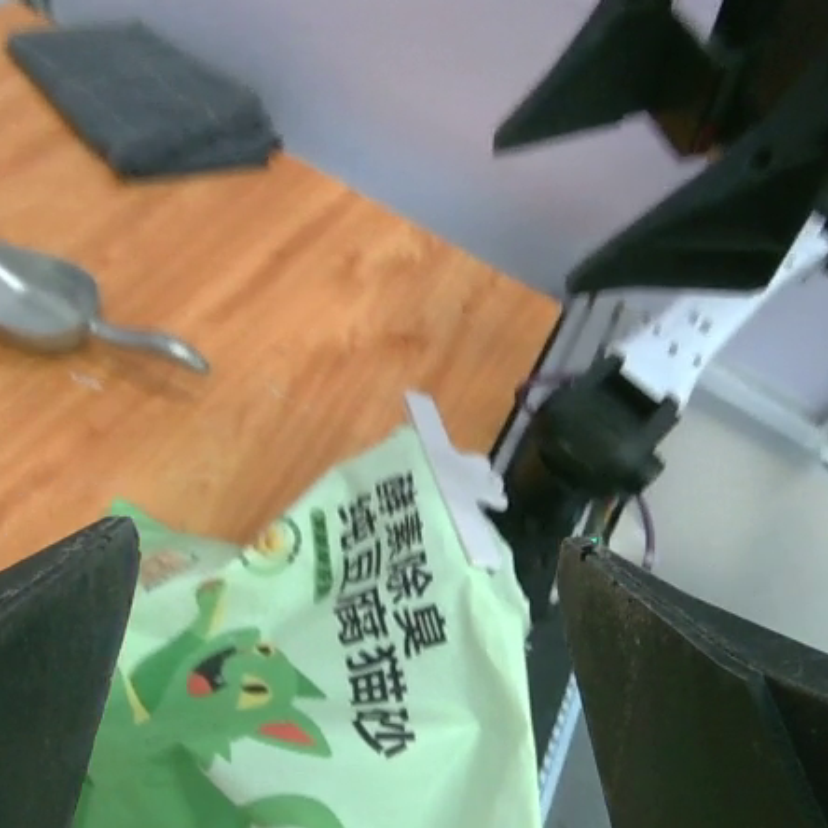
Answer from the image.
the white clip at pixel (470,485) side-to-side offset (centimetres; use signs: + is left) = -6.5
distance, fingertips to the green bag at pixel (317,709) (centimetres) = 21.3
